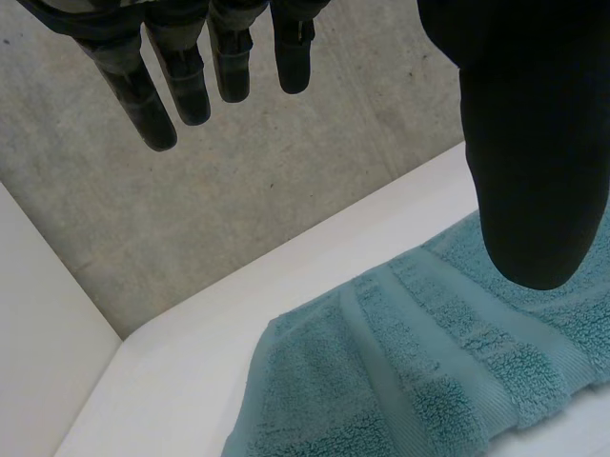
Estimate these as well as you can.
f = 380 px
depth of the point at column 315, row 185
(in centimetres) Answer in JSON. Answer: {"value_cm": 65.9}
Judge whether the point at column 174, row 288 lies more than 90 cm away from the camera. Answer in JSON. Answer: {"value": false}
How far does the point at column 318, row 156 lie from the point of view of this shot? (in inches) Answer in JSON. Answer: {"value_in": 25.6}
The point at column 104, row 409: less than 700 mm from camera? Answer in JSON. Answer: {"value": true}
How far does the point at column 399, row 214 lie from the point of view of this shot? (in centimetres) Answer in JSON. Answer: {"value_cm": 51.3}
